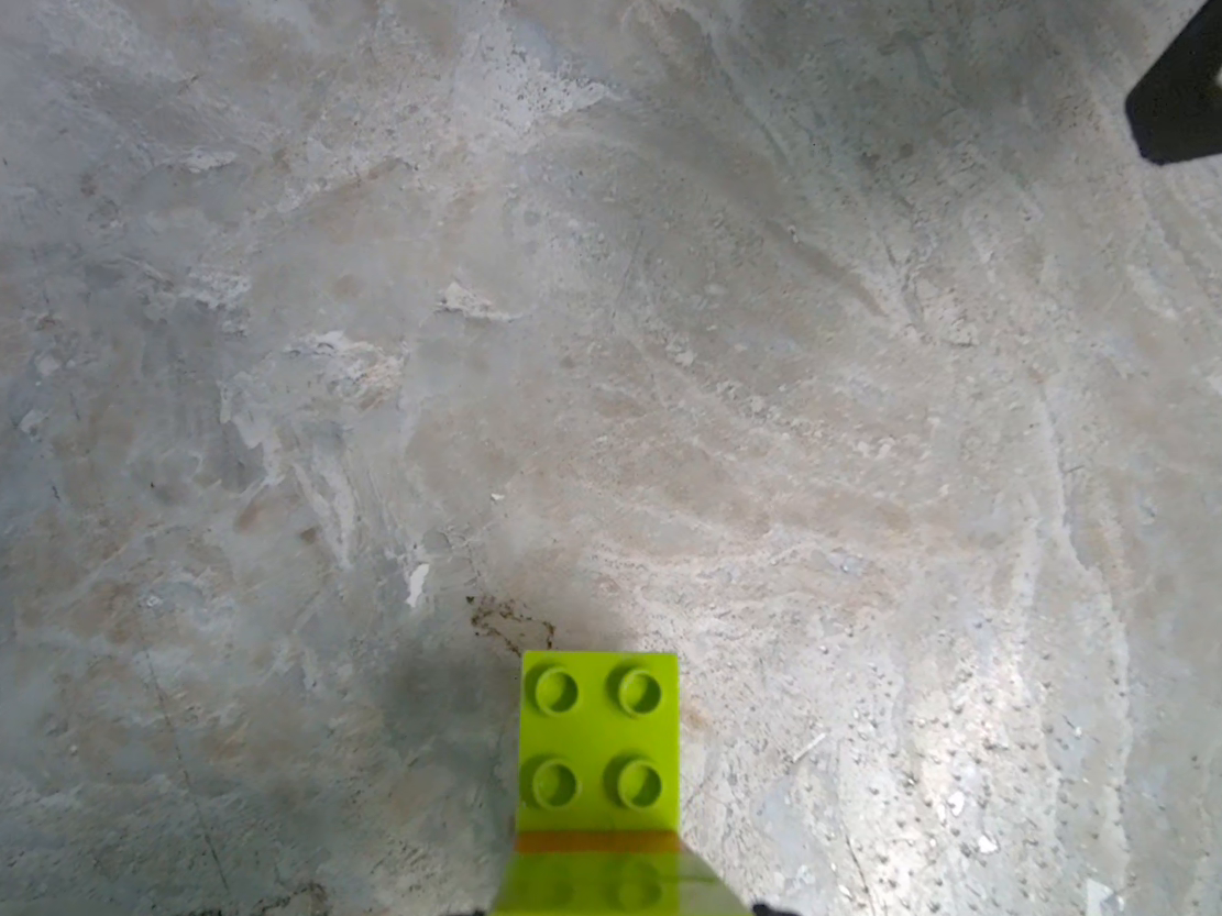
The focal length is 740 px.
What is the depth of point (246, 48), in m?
0.235
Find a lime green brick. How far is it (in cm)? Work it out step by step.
Location: (598, 702)
Endpoints: (519, 741), (678, 741)
Size in the image = 678 − 519 = 159 px
Physical size ≈ 3.4 cm
Depth = focal length × physical size ÷ size in the image = 740 × 3.4 ÷ 159 = 15.8 cm
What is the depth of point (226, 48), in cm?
23.5
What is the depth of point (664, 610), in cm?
20.8
